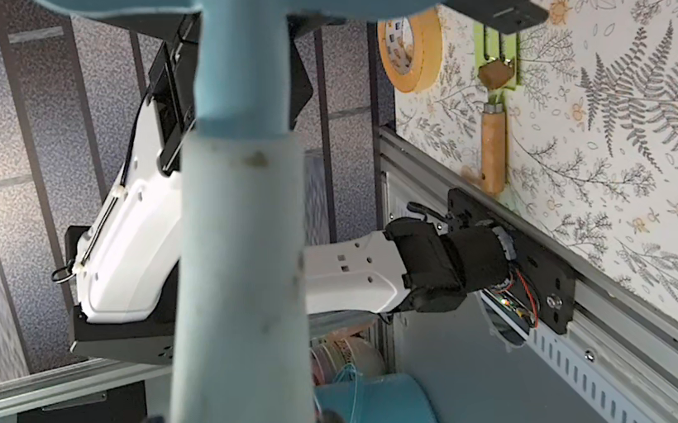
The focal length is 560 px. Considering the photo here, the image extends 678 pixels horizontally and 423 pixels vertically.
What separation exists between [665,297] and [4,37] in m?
0.742

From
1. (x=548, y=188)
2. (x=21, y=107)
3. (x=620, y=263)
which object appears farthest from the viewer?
(x=21, y=107)

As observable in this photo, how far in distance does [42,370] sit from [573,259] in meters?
0.766

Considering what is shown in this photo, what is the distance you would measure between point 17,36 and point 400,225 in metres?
0.531

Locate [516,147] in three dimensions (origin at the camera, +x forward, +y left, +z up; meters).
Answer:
(0.602, -0.173, 0.065)

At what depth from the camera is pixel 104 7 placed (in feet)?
0.279

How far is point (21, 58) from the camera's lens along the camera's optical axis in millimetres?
660

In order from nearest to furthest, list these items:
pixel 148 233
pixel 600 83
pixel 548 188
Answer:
pixel 148 233 → pixel 600 83 → pixel 548 188

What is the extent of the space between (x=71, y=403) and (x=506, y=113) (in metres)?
0.861

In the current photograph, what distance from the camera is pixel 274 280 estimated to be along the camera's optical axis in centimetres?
7.7

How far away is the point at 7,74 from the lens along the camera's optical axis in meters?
0.662

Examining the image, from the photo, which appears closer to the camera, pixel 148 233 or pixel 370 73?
pixel 148 233

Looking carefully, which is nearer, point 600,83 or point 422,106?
point 600,83

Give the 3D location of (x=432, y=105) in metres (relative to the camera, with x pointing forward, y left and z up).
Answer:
(0.734, -0.114, 0.130)

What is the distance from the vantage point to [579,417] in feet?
2.038

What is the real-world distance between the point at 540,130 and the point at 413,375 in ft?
1.806

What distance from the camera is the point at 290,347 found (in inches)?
3.10

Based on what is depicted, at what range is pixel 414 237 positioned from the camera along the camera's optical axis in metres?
0.616

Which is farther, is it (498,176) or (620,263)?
(498,176)

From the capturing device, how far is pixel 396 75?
75.2cm

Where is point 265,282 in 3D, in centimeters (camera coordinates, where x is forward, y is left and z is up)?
(7.7, 1.0, -0.9)

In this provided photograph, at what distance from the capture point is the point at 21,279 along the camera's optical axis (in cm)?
78.3

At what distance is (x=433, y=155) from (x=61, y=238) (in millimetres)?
543
